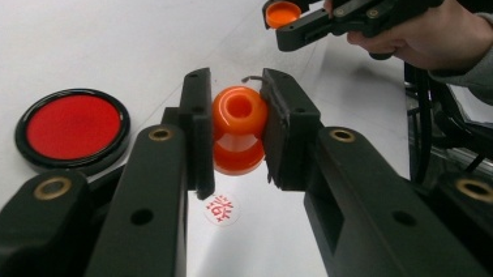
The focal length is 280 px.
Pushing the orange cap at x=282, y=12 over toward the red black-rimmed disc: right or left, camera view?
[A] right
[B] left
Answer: B
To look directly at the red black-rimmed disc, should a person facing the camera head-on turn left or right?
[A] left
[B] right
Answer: B
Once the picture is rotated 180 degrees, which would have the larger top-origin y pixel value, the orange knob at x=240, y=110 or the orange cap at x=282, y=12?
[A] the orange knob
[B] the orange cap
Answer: B
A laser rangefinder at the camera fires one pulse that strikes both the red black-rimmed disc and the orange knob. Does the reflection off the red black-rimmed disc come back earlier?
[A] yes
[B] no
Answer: B
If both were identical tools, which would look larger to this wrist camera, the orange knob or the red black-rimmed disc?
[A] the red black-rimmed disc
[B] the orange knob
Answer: B
